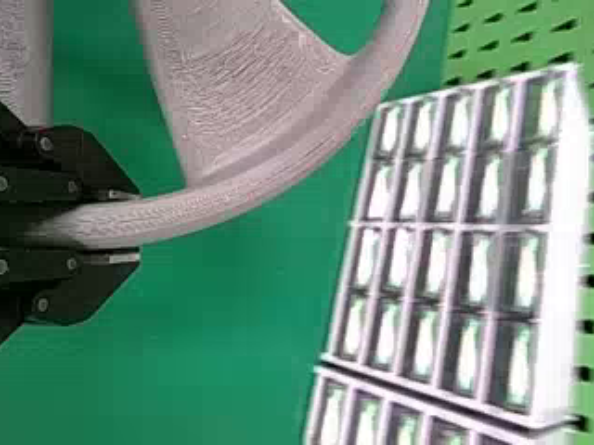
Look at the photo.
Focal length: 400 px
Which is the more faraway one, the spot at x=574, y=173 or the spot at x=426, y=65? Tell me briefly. Probably the spot at x=426, y=65.
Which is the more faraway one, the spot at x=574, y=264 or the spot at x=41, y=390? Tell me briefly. Probably the spot at x=574, y=264.
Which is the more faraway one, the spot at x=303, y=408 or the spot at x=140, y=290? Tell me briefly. Probably the spot at x=303, y=408.
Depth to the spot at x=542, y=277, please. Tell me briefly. Depth: 0.330m.
